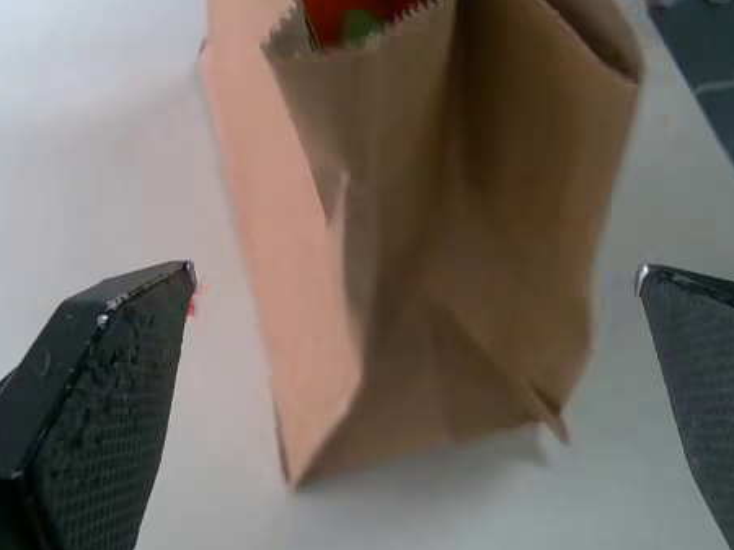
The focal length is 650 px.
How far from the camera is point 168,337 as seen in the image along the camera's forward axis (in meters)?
0.09

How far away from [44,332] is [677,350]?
0.08 m

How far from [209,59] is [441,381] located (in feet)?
0.55

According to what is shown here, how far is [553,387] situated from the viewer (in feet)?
0.62

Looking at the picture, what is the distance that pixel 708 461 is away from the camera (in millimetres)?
84

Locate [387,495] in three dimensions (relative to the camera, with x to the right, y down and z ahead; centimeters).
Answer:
(0.6, 6.6, 19.6)

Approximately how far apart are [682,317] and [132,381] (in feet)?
0.24

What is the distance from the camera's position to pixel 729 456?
79mm

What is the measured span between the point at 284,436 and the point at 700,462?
0.437 feet

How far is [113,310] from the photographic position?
0.237 ft

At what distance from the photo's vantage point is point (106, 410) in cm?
6.9

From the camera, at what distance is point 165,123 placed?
267mm

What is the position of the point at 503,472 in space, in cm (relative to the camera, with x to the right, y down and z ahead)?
(4.2, 6.1, 20.4)

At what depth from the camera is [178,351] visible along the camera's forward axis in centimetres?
9.4

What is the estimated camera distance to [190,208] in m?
0.24

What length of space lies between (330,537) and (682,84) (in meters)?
0.30

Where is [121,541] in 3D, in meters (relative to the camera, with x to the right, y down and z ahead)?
(-0.028, 0.030, 0.072)
